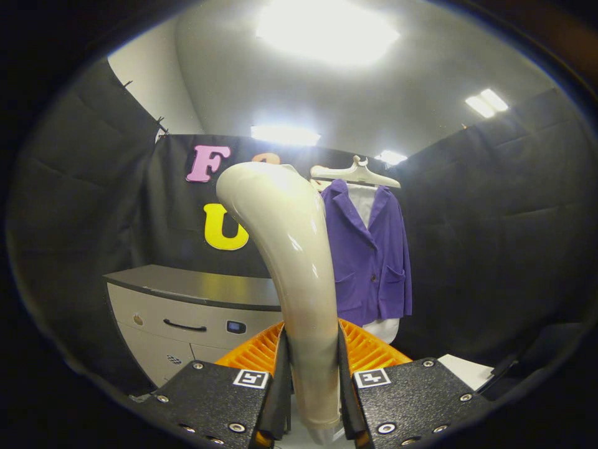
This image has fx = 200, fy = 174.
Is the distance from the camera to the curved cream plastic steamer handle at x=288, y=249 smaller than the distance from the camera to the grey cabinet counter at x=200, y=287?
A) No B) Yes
B

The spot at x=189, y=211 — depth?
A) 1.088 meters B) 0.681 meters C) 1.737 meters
A

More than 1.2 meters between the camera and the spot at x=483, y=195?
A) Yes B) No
B

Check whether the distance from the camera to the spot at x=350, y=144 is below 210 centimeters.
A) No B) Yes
A

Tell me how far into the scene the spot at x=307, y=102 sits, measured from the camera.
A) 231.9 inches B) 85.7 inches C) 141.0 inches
B

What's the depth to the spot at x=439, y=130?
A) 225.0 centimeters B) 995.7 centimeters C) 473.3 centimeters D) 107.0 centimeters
A

